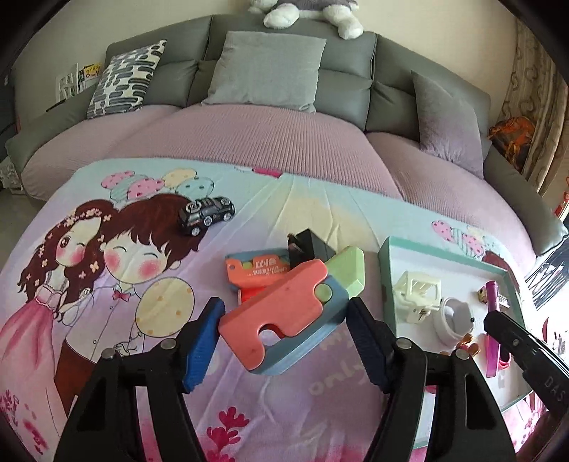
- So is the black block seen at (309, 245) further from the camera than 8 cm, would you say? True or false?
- True.
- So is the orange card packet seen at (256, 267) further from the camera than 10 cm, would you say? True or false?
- True.
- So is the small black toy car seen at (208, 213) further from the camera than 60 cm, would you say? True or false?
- False.
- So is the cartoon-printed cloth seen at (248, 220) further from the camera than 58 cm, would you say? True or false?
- False.
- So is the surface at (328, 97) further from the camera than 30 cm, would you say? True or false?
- True.
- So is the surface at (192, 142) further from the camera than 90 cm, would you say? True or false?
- False.
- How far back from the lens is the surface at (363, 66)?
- About 68 cm.
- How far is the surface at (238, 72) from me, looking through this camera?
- About 58 cm.
